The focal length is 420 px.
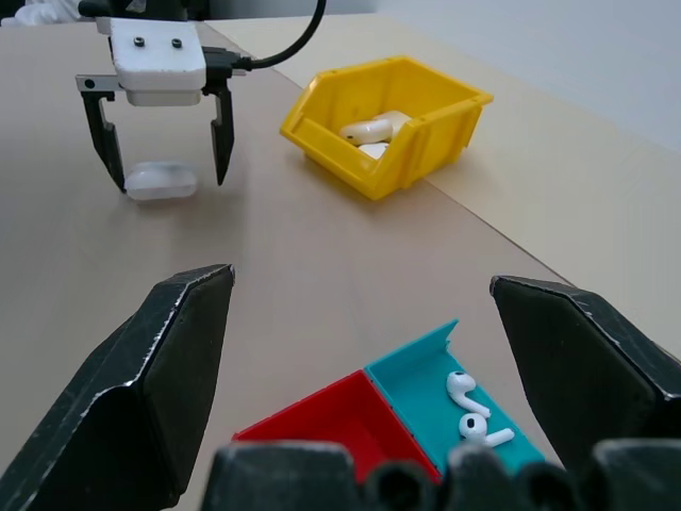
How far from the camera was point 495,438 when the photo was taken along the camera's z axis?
222mm

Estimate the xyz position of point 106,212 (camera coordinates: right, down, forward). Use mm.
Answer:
(-175, -32, 320)

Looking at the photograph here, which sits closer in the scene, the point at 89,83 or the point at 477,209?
the point at 89,83

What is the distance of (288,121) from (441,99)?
16.2 cm

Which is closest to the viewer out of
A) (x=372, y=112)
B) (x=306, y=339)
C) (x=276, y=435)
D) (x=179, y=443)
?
(x=179, y=443)

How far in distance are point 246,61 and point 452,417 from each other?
0.261 m

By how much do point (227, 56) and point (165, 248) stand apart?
0.456 feet

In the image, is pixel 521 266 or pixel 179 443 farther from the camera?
pixel 521 266

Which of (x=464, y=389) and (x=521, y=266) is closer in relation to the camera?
(x=464, y=389)

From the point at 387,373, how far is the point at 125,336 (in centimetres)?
18.9

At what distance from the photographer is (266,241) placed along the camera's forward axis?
0.321 m

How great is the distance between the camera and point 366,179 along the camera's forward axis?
350mm

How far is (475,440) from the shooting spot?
0.220m

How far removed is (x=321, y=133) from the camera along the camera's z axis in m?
0.372

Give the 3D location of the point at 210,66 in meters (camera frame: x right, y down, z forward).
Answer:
(-0.080, -0.121, 0.269)

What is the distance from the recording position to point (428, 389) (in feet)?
0.799

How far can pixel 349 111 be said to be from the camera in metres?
0.435

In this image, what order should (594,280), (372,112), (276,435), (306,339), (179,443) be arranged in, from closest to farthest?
(179,443), (276,435), (306,339), (594,280), (372,112)

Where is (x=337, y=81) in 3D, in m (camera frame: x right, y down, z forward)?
(0.003, -0.166, 0.403)

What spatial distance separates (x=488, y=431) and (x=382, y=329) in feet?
0.279

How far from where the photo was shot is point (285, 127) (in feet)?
1.271

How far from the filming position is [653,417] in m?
0.057

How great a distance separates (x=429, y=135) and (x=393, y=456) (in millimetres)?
263
